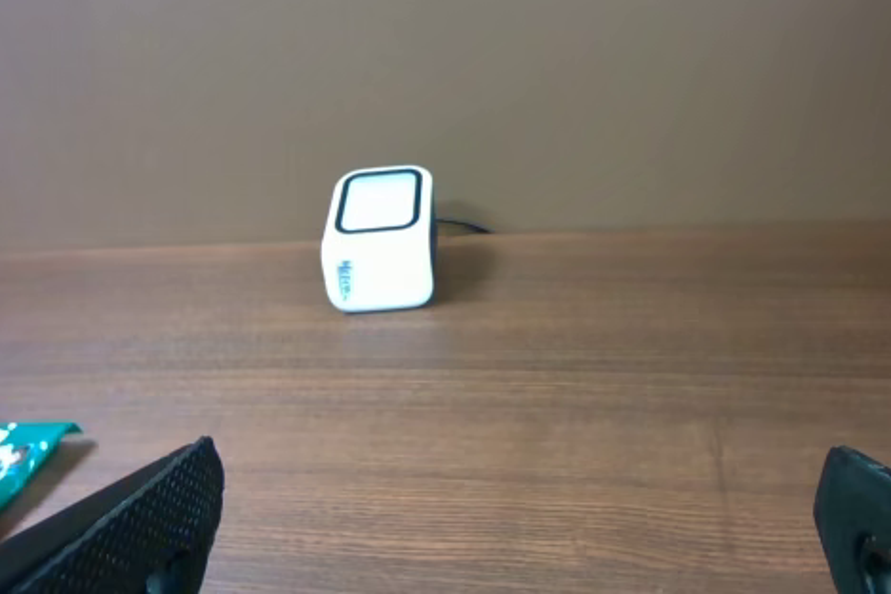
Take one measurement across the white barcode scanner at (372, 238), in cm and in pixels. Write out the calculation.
Physical span ≈ 9.4 cm
Opposite edges: (322, 238), (435, 238)
Apparent span = 435 - 322 = 113 px
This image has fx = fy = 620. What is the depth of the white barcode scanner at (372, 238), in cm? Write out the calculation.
Distance from the camera = focal length * physical span / apparent span = 620 * 9.4 / 113 = 51.6 cm
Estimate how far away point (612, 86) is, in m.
0.570
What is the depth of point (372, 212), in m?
0.531
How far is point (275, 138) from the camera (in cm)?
62.3
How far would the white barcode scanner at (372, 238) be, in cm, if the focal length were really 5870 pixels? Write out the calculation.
Distance from the camera = focal length * physical span / apparent span = 5870 * 9.4 / 113 = 488.3 cm
